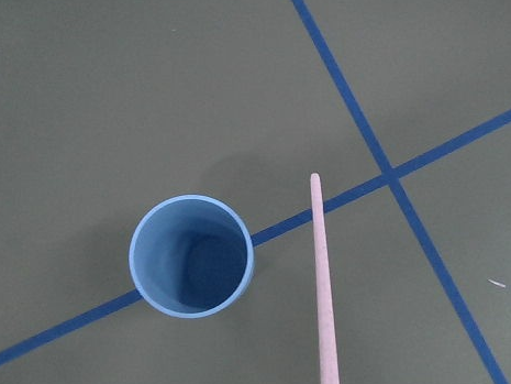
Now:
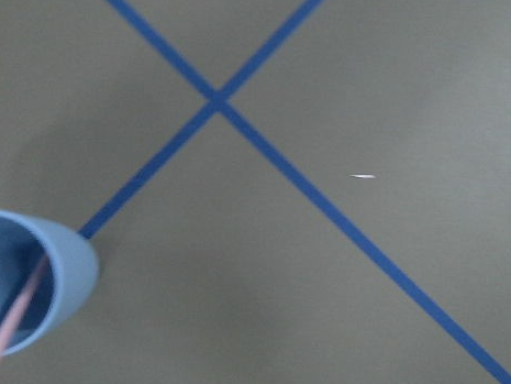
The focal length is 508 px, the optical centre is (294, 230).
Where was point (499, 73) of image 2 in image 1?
out of view
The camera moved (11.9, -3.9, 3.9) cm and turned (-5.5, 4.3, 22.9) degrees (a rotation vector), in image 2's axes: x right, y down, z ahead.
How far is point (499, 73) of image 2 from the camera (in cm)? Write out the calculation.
Match in image 1: out of view, so can't triangulate
Depth ~ 39.4 cm
